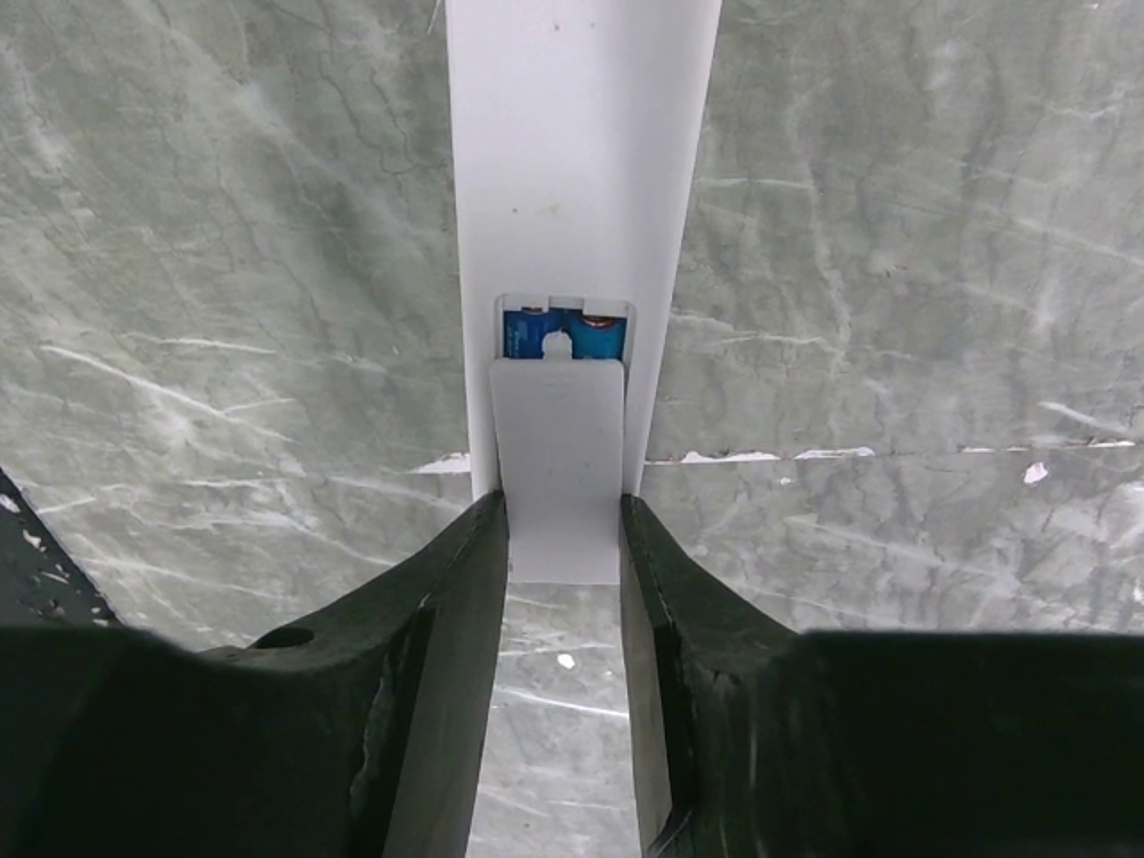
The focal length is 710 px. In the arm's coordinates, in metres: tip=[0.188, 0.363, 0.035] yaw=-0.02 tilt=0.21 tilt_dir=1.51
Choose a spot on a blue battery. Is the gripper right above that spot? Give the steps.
Blue battery: pixel (526, 326)
Going straight down, the gripper lands at: (559, 512)
Error right in the image ≈ -0.004 m
Error up in the image ≈ 0.044 m
Image right, in the arm's axes = (cos(yaw), sin(yaw)) = (cos(-0.02), sin(-0.02)) = (1.000, -0.020)
Image up, in the arm's axes = (-sin(yaw), cos(yaw)) = (0.020, 1.000)
Move = error right × image right + error up × image up = -0.004 × (1.000, -0.020) + 0.044 × (0.020, 1.000) = (-0.003, 0.044) m
New position = tip + move = (0.188, 0.363) + (-0.003, 0.044) = (0.185, 0.407) m
Length of the move = √((-0.003)² + 0.044²) = 0.044 m
Lined up (within 0.02 m)? 0.044 ≥ 0.02, so no
